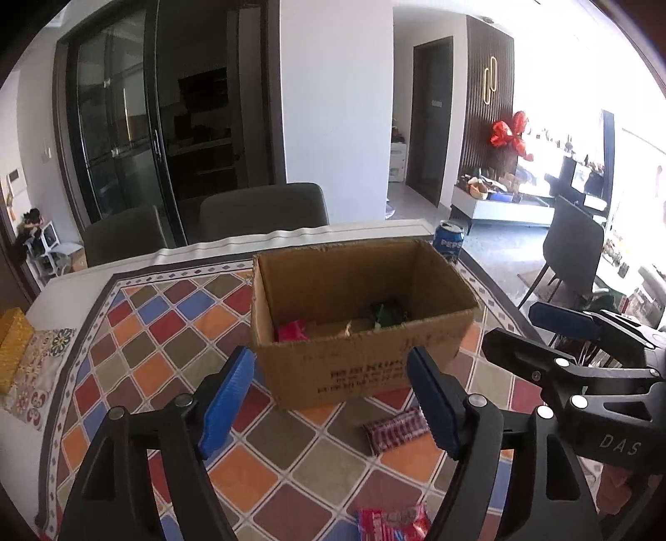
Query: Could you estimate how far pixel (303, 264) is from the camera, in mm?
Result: 328 millimetres.
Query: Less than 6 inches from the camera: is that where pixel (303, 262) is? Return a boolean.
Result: False
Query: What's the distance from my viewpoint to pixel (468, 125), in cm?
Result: 184.7 centimetres.
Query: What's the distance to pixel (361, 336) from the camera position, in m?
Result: 0.214 metres.
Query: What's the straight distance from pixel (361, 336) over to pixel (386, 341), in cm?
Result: 2.9 centimetres.
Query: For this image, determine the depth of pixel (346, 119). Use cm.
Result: 114.3 centimetres.
